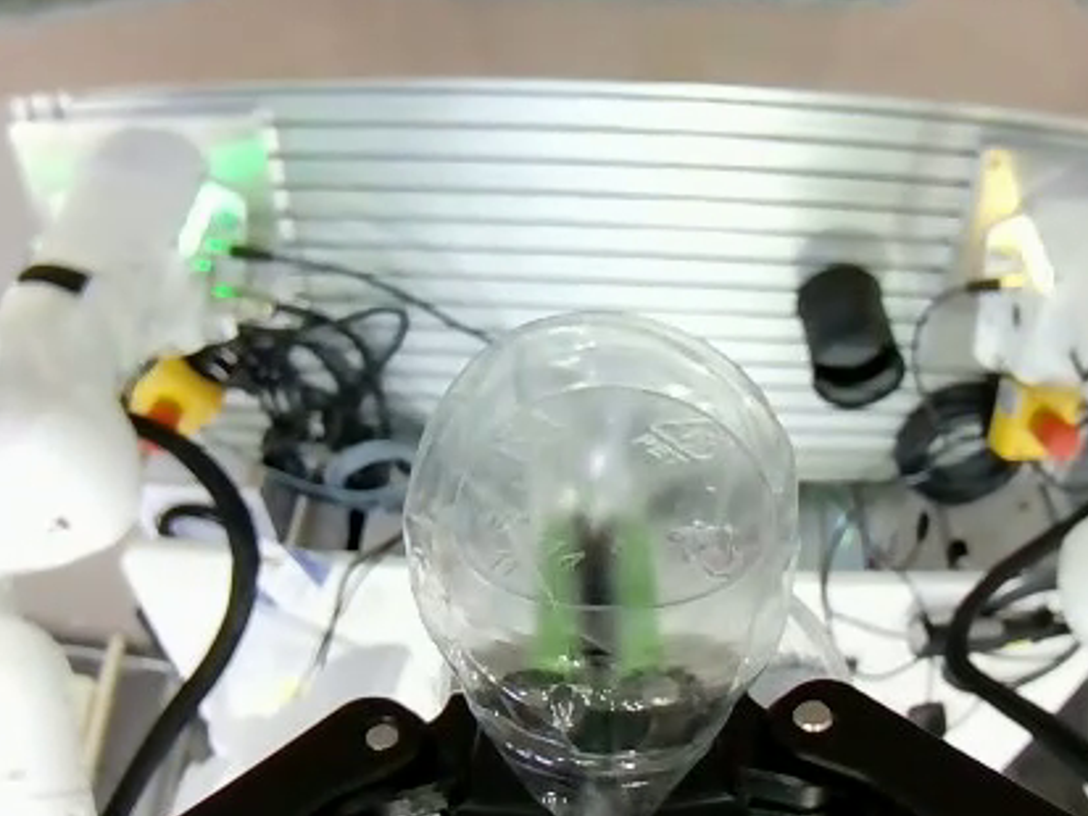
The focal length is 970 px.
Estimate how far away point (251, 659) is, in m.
1.014
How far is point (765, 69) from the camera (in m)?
0.557
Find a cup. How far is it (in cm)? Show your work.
Position in the image: (607, 504)
Opposite edges: (422, 615), (786, 615)
Size in the image = 786 - 422 = 364 px
Physical size ≈ 4.1 cm
Distance from the camera = focal length * physical size / size in the image = 970 * 4.1 / 364 = 10.9 cm
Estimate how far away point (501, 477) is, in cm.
10.8
